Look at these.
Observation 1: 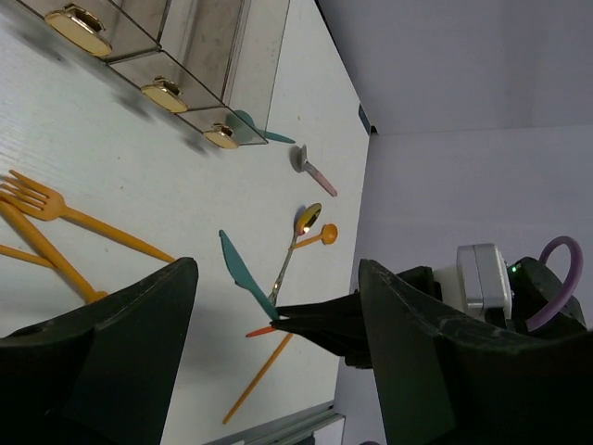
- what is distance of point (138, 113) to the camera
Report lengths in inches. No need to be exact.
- It's 13 inches away.
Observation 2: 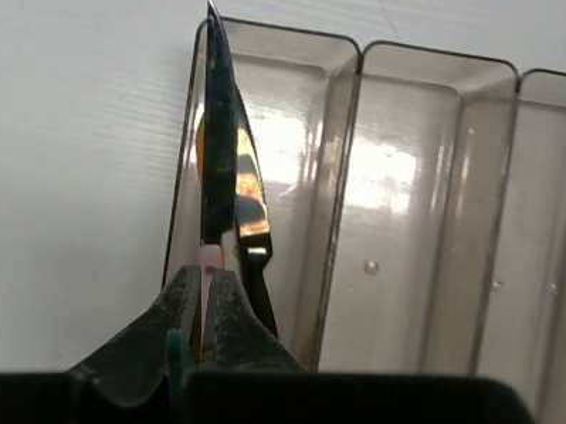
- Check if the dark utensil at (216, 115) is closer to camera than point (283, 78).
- yes
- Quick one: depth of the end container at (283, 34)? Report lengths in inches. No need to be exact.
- Roughly 11 inches from the viewpoint.
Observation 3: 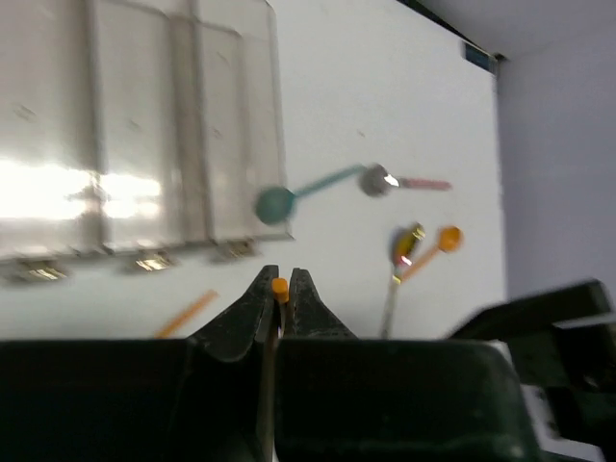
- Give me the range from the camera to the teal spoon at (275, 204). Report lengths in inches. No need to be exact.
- About 16 inches.
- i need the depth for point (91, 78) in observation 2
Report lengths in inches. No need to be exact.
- Point (91, 78) in observation 2 sits about 12 inches away.
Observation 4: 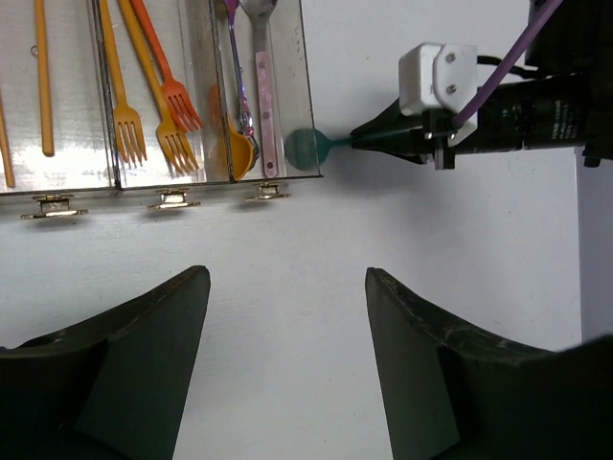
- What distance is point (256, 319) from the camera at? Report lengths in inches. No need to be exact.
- Depth: 14 inches.
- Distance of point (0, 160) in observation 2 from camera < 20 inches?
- yes
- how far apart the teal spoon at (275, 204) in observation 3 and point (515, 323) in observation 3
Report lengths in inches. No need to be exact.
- Just about 10 inches.
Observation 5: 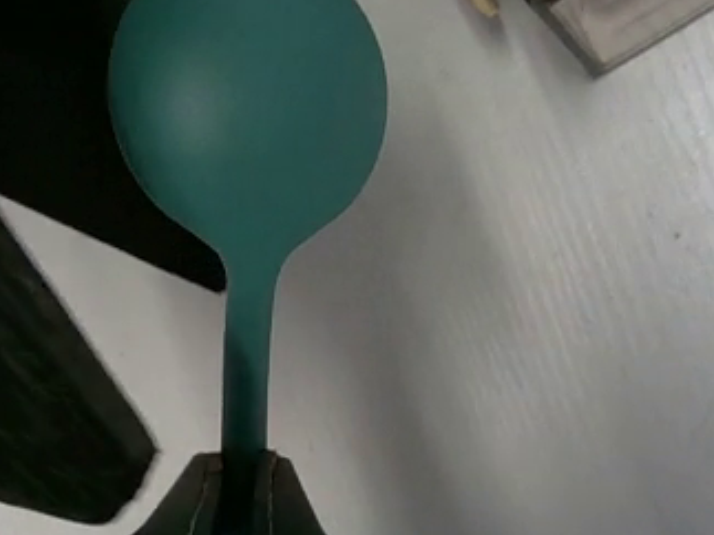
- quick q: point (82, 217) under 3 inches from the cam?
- no
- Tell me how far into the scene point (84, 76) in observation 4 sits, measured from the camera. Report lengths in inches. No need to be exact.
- Looks like 11 inches.
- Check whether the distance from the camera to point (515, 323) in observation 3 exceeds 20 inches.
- no
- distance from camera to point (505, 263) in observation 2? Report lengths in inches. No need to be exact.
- Looks like 14 inches.
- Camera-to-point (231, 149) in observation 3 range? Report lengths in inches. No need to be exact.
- I'd say 15 inches.
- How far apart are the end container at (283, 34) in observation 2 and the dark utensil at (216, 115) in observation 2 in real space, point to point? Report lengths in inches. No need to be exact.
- Roughly 2 inches in a straight line.
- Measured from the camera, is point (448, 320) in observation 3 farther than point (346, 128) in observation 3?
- yes
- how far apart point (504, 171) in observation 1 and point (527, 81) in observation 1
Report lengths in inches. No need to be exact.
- The distance is about 8 inches.
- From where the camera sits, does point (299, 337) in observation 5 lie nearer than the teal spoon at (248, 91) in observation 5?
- no
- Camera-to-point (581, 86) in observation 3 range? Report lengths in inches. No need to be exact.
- Approximately 27 inches.
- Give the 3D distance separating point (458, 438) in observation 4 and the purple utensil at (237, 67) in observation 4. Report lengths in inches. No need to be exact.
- They're about 14 inches apart.
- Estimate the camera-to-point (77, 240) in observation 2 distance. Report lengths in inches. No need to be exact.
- 12 inches.
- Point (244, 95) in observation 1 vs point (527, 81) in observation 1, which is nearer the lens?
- Point (244, 95) in observation 1 is nearer.
